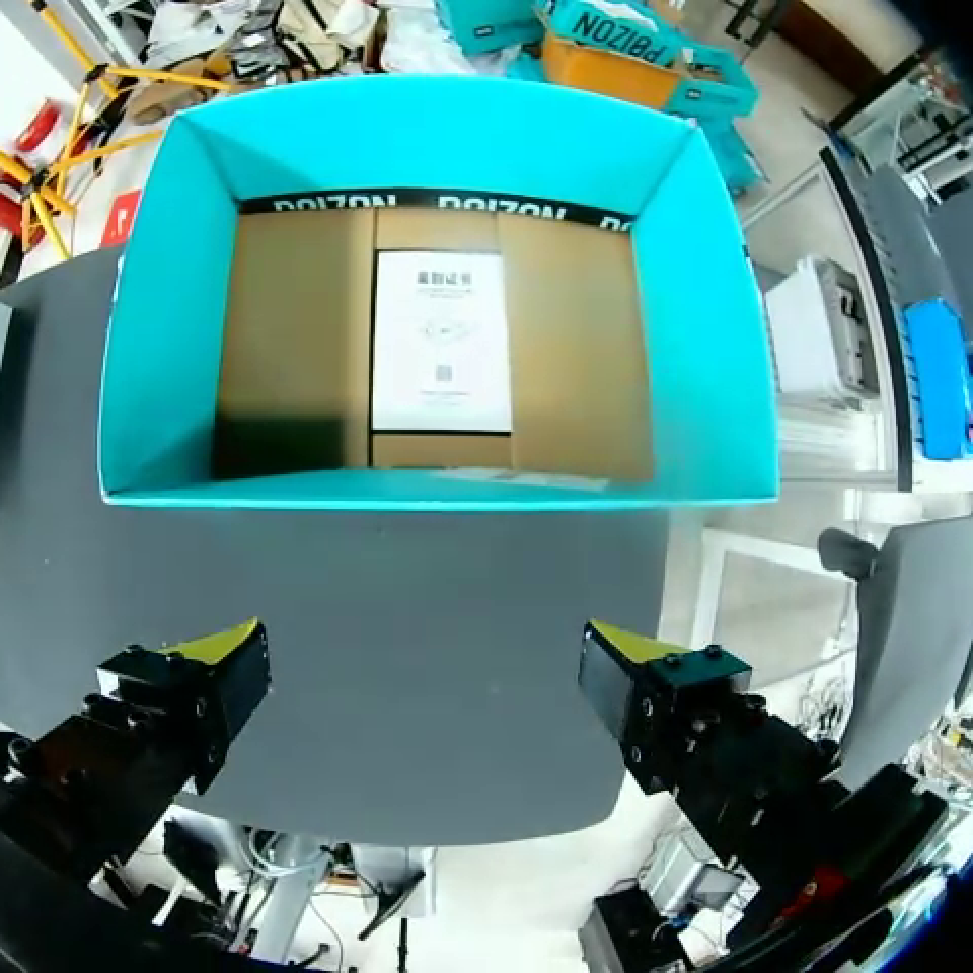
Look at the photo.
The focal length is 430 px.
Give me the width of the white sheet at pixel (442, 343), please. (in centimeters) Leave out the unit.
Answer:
11.3
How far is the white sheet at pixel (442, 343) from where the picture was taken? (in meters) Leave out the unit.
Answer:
0.348
